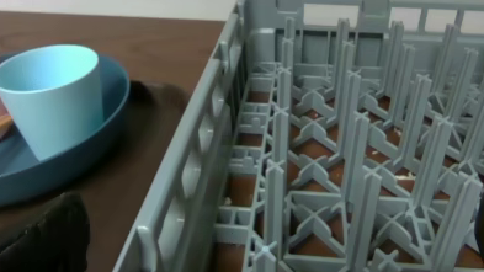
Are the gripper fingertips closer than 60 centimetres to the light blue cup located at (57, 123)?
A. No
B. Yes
B. Yes
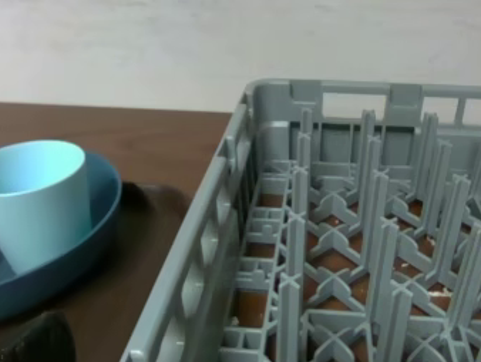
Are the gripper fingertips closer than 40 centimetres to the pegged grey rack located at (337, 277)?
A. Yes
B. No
A. Yes
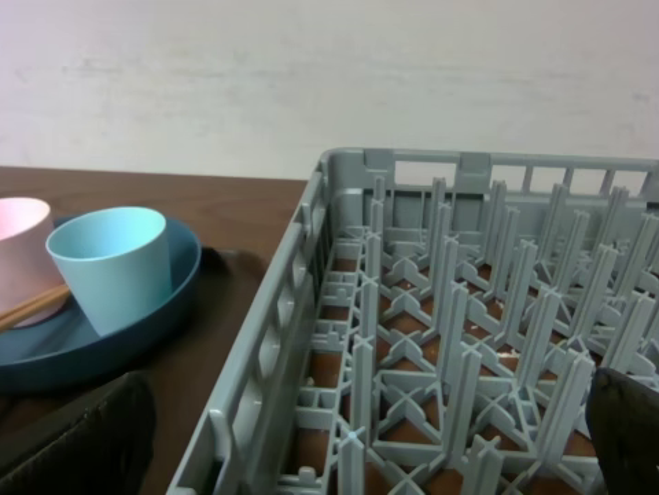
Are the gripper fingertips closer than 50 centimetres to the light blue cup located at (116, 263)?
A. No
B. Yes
B. Yes
